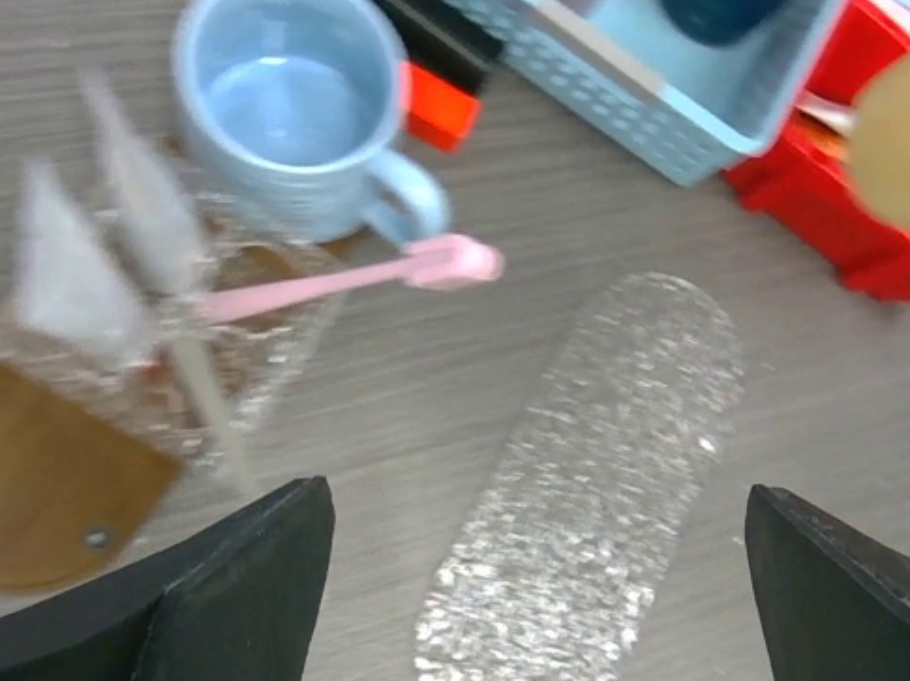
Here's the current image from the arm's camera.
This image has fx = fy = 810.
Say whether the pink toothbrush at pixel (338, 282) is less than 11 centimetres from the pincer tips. no
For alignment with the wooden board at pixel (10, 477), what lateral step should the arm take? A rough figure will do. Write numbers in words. twenty-four centimetres to the left
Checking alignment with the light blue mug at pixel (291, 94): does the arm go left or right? left
